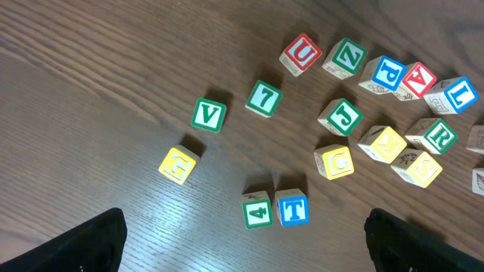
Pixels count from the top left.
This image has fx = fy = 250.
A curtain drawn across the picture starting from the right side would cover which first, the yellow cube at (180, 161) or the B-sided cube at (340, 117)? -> The B-sided cube.
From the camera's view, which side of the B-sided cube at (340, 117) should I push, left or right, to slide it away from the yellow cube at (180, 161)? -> Left.
